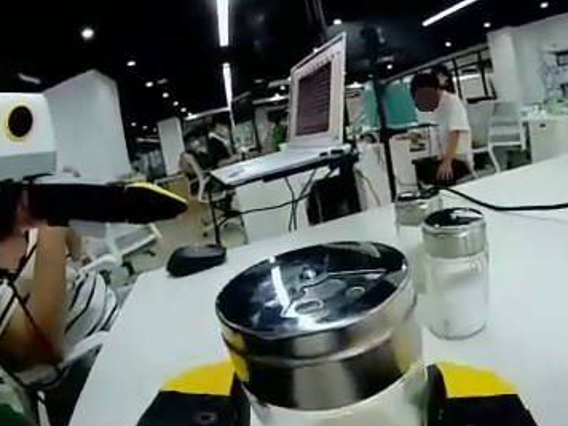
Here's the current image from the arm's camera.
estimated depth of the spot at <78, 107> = 328.8 cm
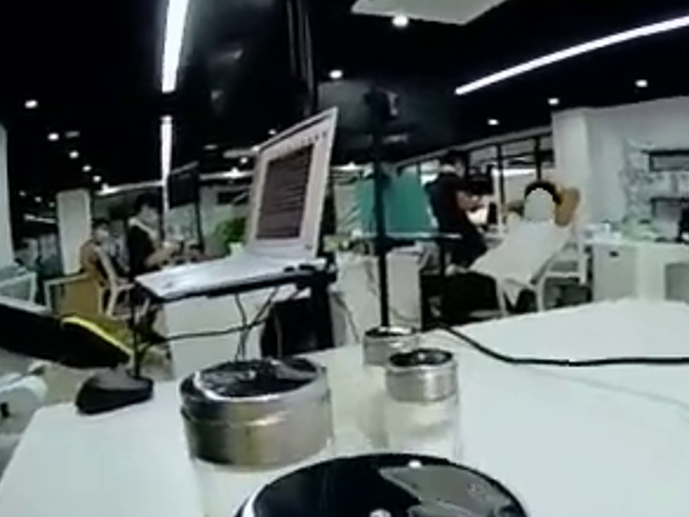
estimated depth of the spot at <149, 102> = 461.5 cm
